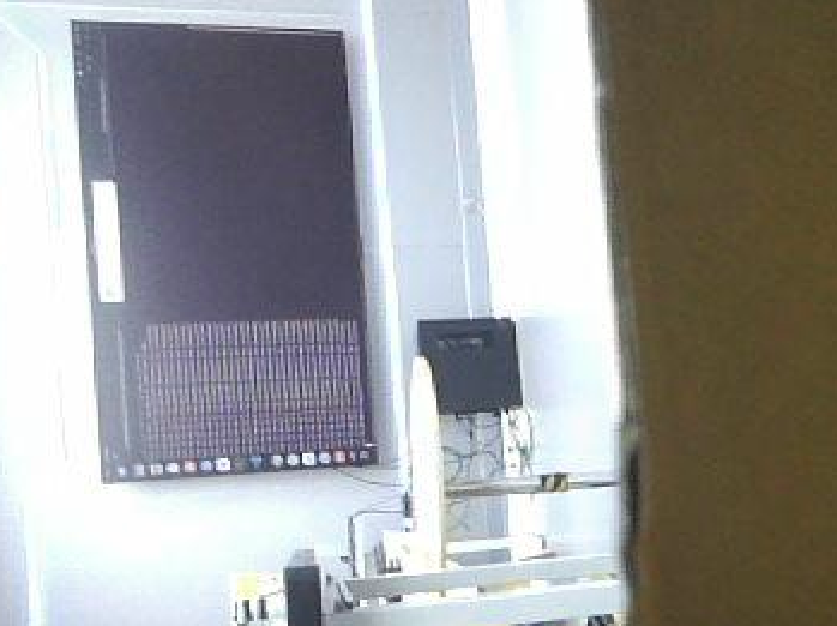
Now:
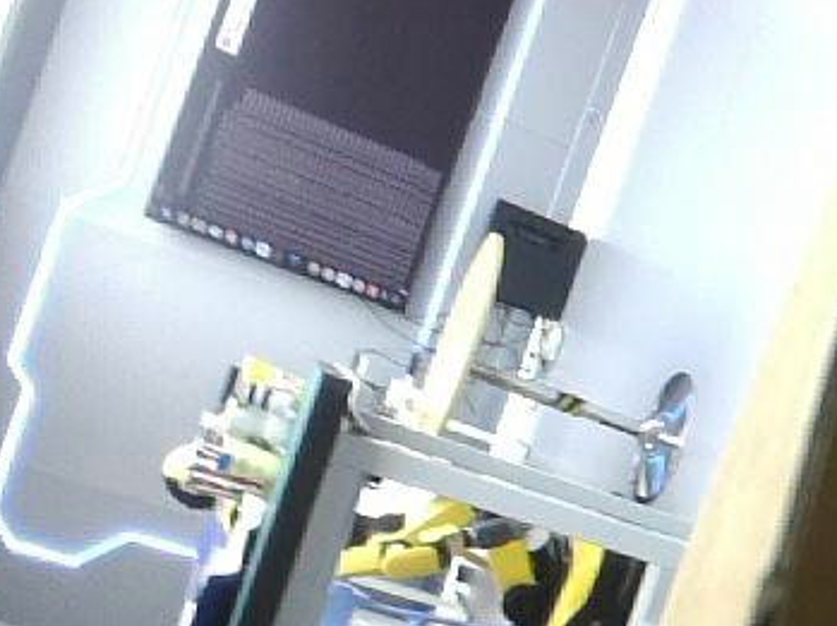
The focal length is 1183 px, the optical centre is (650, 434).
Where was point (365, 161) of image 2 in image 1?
[281, 342]
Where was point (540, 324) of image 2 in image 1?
[506, 418]
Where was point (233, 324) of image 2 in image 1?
[224, 547]
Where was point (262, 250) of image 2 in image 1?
[223, 465]
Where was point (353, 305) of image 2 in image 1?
[329, 477]
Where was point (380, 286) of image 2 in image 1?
[345, 449]
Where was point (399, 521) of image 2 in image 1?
out of view
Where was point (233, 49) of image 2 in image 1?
[118, 296]
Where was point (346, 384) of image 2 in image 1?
[311, 570]
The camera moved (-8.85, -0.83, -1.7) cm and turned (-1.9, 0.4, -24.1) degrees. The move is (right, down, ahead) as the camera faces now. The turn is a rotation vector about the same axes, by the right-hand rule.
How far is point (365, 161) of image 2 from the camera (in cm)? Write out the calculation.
Same point in image 1: (281, 342)
Lens distortion: small
Without the rotation = (281, 342) rotated by (1.9, -0.4, 24.1) degrees = (349, 158)
Shift in x = 349 − 365 = -16 px
Pixels from centre = 349 − 650 = -301 px
Depth = (focal length × move right − pixels from centre × move ahead) ÷ shift = (1183 × (-8.85) − (-301) × (-1.7)) ÷ (-16) = (-10469.55 − 511.7) ÷ (-16) = -10981.25 ÷ (-16) = 686.3 cm
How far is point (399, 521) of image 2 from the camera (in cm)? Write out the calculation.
Same point in image 1: out of view, so can't triangulate
Depth by eye ≈ 375.1 cm
